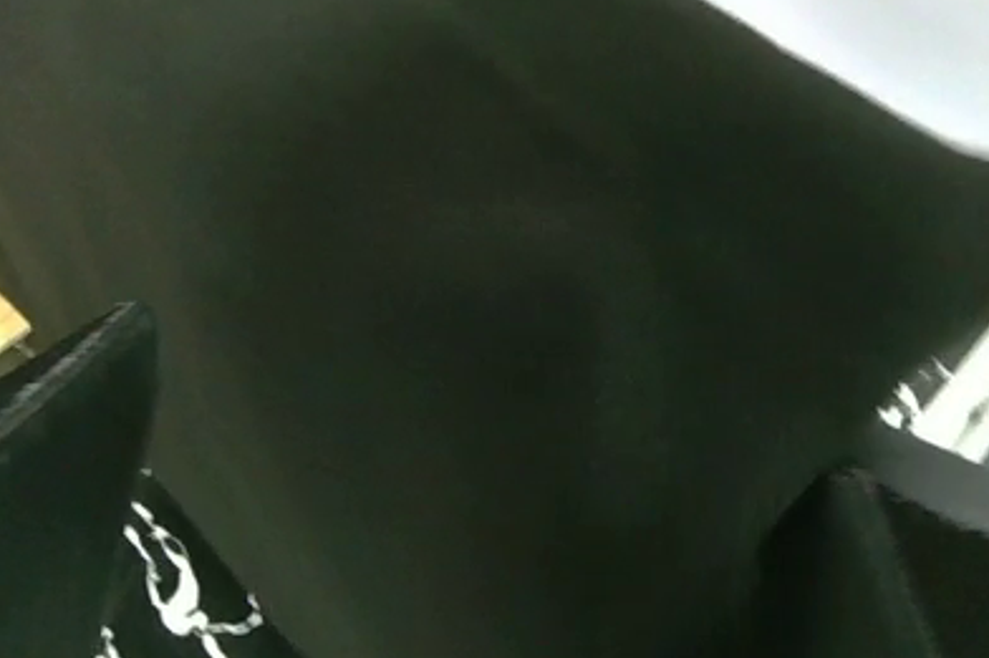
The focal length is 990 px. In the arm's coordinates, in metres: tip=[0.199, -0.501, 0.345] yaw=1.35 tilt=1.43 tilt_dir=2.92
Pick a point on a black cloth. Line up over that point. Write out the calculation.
Black cloth: pixel (533, 276)
Spot straight below the gripper: (404, 338)
Gap right in the image: about 0.013 m
Gap up in the image: about -0.007 m, after correcting for the viewing angle (in raw pixels, the point is above the landing spot)
Image right, in the arm's axes = (cos(yaw), sin(yaw)) = (cos(1.35), sin(1.35)) = (0.219, 0.976)
Image up, in the arm's axes = (-sin(yaw), cos(yaw)) = (-0.976, 0.219)
Move = gap right * image right + gap up * image up = 0.013 * (0.219, 0.976) + (-0.007) * (-0.976, 0.219) = (0.010, 0.011) m
New position = tip + move = (0.199, -0.501) + (0.010, 0.011) = (0.209, -0.490) m
Distance to move = sqrt(0.010^2 + 0.011^2) = 0.015 m
Already lined up (within 0.02 m)? 0.015 < 0.02, so yes
